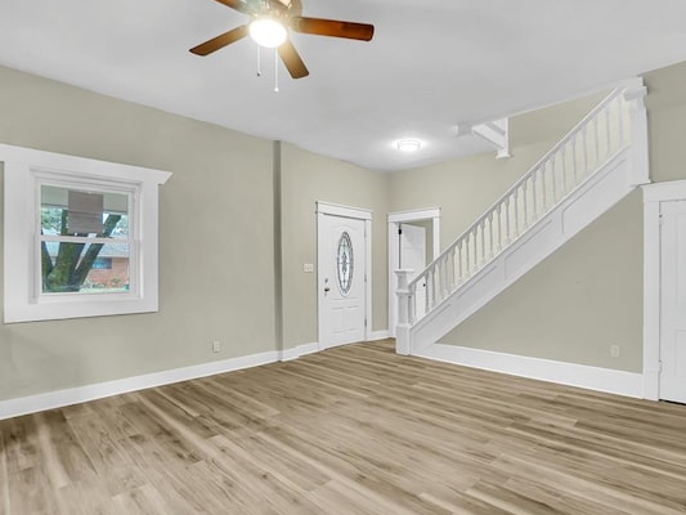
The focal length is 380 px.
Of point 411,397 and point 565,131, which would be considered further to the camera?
point 565,131

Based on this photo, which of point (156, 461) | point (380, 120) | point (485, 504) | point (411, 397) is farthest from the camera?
point (380, 120)

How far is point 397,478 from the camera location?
7.30ft

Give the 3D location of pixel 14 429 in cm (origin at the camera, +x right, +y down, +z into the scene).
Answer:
(-253, 133, 313)

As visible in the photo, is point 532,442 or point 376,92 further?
point 376,92

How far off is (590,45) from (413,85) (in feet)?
4.70

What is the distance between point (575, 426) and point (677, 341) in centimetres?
136

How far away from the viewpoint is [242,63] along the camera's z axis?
326 centimetres

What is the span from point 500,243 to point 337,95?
8.59ft

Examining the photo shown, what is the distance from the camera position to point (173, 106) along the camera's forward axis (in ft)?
13.6

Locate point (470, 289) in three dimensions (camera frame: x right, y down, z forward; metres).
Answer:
(1.62, 0.40, 4.68)

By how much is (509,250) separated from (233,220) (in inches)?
131

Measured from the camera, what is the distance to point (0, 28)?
9.53 feet

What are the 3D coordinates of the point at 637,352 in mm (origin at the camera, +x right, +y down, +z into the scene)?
(2826, 906, 3426)

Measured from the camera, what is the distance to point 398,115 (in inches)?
165

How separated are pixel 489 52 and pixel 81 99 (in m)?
3.70

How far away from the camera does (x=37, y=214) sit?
3.60 metres

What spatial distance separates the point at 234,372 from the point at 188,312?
0.90m

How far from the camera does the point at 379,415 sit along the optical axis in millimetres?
3198

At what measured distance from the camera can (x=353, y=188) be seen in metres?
6.24

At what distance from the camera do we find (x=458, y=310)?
4.80 metres

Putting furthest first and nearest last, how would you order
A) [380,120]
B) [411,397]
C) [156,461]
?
[380,120] > [411,397] > [156,461]

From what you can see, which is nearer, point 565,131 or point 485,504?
point 485,504
